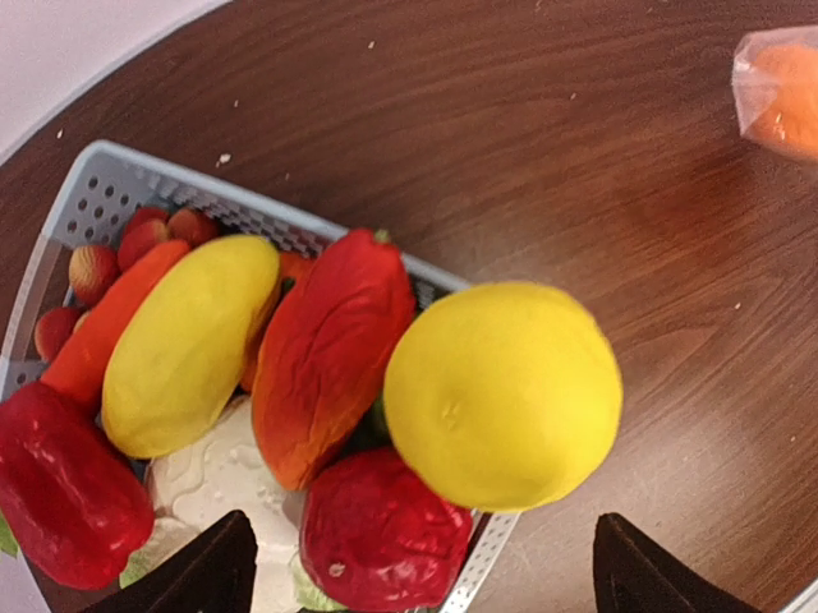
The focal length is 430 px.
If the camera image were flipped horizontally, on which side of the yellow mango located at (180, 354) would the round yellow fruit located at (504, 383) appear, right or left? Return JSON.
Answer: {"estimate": "left"}
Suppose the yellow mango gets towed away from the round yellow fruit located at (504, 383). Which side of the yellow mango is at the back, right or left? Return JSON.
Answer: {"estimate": "right"}
